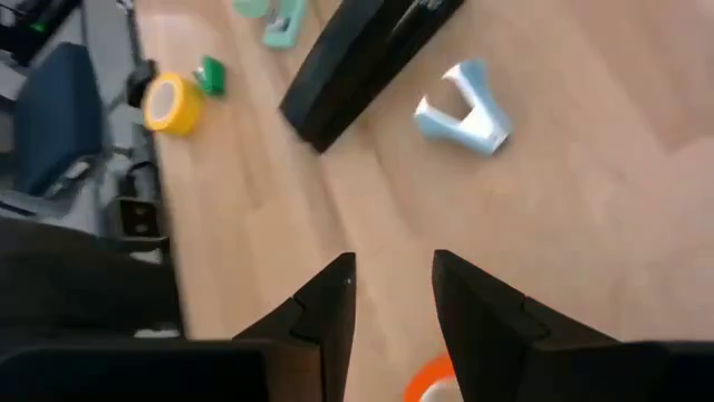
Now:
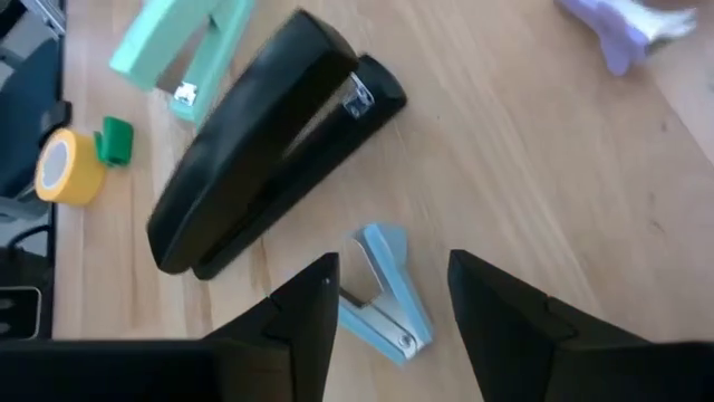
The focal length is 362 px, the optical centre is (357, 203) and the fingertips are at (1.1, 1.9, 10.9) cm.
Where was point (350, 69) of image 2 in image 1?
out of view
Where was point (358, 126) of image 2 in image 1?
[435, 15]
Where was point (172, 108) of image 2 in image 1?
[263, 40]
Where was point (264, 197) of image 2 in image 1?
[365, 84]
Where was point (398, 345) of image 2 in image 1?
[487, 142]
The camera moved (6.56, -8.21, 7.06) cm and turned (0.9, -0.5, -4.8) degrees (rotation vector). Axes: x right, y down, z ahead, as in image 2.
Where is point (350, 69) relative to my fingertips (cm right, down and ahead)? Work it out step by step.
In image 1: out of view, so can't triangulate
Depth ≈ 14.3 cm
Right of the camera = (x − centre x) × depth / focal length = (350 − 357) × 14.3 / 362 = -0.3 cm
Down from the camera = (y − centre y) × depth / focal length = (69 − 203) × 14.3 / 362 = -5.3 cm
From the fingertips = (right, down, depth) − fingertips = (-0.3, -5.3, 14.3) − (1.1, 1.9, 10.9) = (-1.4, -7.2, 3.4) cm
Is that point where the fingertips would close? no
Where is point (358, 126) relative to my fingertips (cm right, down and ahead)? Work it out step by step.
In image 1: (435, 15)
Lens distortion: small
Corrected for the turn = (435, 15) rotated by (-0.9, 0.5, 4.8) degrees = (453, 29)
Disparity in y = 29 − 126 = -97 px
Pixels from centre = 29 − 203 = -174 px
Depth = (focal length × move down − pixels from centre × move ahead) / disparity = (362 × (-8.21) − (-174) × 7.06) / (-97) = (-2972.02 − (-1228.44)) / (-97) = -1743.58 / (-97) = 18.0 cm
Right of the camera = (x − centre x) × depth / focal length = (358 − 357) × 18.0 / 362 = 0.0 cm
Down from the camera = (y − centre y) × depth / focal length = (126 − 203) × 18.0 / 362 = -3.8 cm
From the fingertips = (right, down, depth) − fingertips = (0.0, -3.8, 18.0) − (1.1, 1.9, 10.9) = (-1.1, -5.7, 7.1) cm
Is that point where the fingertips would close? no
